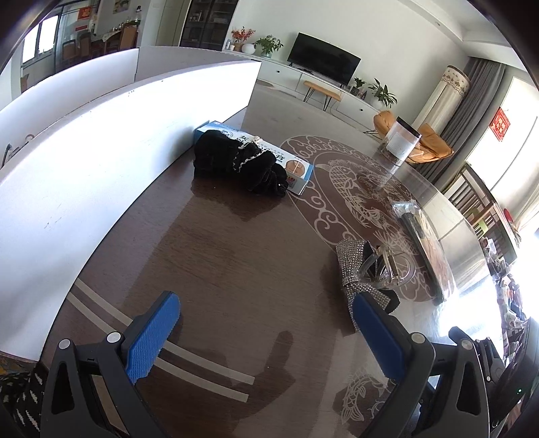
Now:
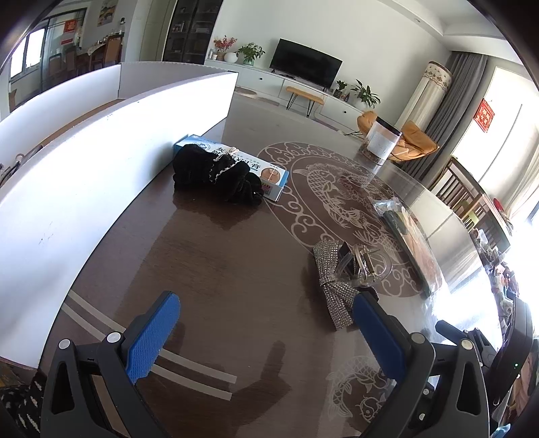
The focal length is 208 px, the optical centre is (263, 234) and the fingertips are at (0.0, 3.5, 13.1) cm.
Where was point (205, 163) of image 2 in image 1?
[230, 150]
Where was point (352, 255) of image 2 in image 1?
[377, 256]
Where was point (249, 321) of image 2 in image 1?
[268, 319]
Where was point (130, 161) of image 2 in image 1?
[149, 144]
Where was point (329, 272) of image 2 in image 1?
[353, 272]
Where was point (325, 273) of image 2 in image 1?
[349, 273]
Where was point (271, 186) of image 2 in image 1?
[295, 179]
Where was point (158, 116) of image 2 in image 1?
[180, 98]
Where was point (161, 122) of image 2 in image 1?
[183, 105]
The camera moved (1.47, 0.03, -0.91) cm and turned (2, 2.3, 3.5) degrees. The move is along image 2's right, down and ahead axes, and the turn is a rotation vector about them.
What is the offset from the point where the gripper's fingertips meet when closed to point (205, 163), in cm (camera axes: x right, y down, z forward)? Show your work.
Match in image 1: (230, 150)
Lens distortion: too large to triangulate
Estimated depth ≈ 21.1 cm
Right of the camera ≈ -6.3 cm
Down from the camera ≈ -7.7 cm
Offset = (right, down, depth) - fingertips = (-6.3, -7.7, 21.1) - (0.0, 3.5, 13.1) = (-6.3, -11.2, 8.0) cm
If I closed now, would that point be between the fingertips? no
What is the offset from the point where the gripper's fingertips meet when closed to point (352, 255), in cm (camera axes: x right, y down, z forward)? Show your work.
Match in image 1: (377, 256)
Lens distortion: too large to triangulate
Estimated depth ≈ 18.3 cm
Right of the camera ≈ 8.3 cm
Down from the camera ≈ 2.0 cm
Offset = (right, down, depth) - fingertips = (8.3, 2.0, 18.3) - (0.0, 3.5, 13.1) = (8.3, -1.5, 5.2) cm
If I closed now, would that point be between the fingertips? no
